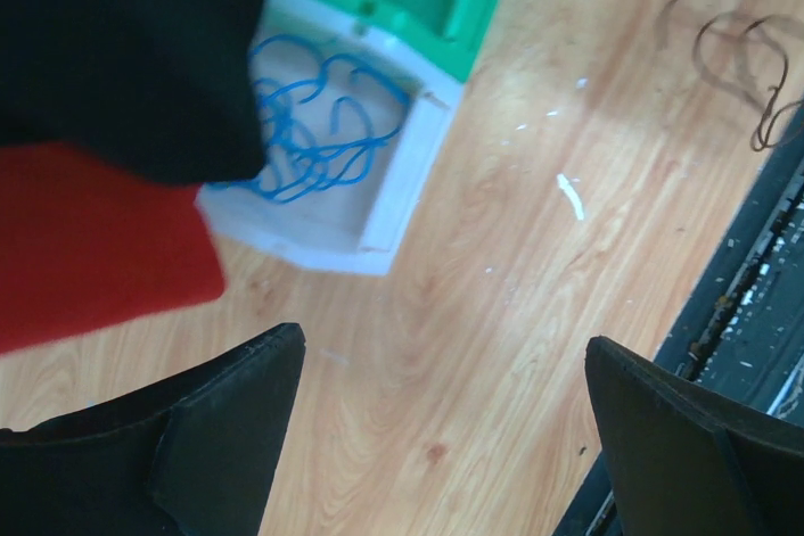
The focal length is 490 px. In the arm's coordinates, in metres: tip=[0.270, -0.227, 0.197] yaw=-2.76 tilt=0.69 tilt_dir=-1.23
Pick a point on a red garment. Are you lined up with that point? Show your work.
Red garment: at (85, 250)
Going straight down, the gripper lands at: (437, 254)
Offset right in the image ≈ -0.107 m
Offset up in the image ≈ 0.024 m
Image right, in the arm's axes = (cos(yaw), sin(yaw)) = (cos(-2.76), sin(-2.76)) = (-0.928, -0.372)
Image up, in the arm's axes = (-sin(yaw), cos(yaw)) = (0.372, -0.928)
Move = offset right × image right + offset up × image up = -0.107 × (-0.928, -0.372) + 0.024 × (0.372, -0.928) = (0.108, 0.018) m
New position = tip + move = (0.270, -0.227) + (0.108, 0.018) = (0.378, -0.209) m
Distance to move = √(0.108² + 0.018²) = 0.109 m
Lined up (within 0.02 m)? 0.109 ≥ 0.02, so no
